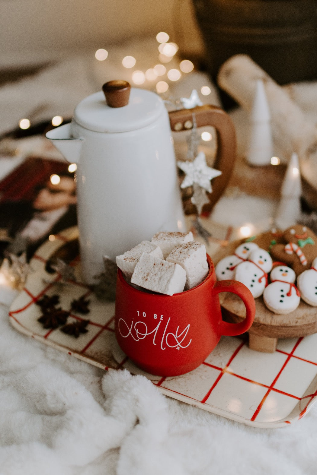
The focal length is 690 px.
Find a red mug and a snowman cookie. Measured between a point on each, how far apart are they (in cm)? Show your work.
Red mug: at (175, 323), depth ≈ 62.5 cm
Snowman cookie: at (282, 291), depth ≈ 67.2 cm
Gap across the image ≈ 10.8 cm
Depth gap = 67.2 - 62.5 = 4.7 cm
Total distance = √(gap across the image² + depth gap²) = √(10.8² + 4.7²) = 11.8 cm
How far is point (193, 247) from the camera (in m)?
0.637
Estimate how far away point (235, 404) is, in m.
0.638
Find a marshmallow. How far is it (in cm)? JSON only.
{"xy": [158, 275], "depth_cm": 61.6}
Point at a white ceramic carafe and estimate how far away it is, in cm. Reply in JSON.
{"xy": [130, 167], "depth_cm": 67.9}
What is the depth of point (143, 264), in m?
0.626
